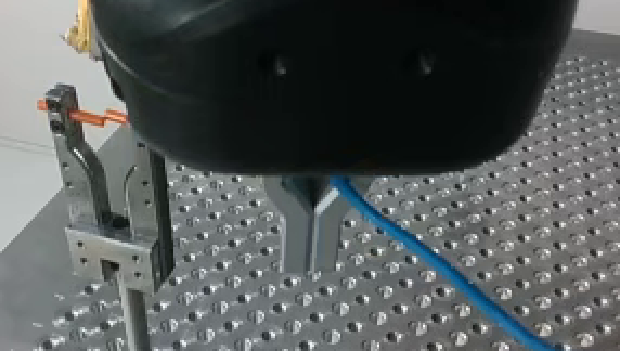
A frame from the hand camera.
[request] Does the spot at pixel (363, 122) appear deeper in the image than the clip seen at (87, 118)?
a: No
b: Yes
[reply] a
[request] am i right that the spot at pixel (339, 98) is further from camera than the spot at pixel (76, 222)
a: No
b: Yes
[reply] a
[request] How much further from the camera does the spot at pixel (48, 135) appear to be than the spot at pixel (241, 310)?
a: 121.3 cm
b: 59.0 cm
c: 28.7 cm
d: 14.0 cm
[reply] a
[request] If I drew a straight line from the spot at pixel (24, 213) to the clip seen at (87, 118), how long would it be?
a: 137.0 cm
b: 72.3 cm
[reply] a
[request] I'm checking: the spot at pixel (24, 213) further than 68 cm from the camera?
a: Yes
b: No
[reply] a
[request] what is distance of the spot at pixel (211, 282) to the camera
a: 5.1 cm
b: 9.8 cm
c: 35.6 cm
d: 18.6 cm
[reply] c
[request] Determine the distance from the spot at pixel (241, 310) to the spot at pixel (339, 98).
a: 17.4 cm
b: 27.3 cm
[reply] b
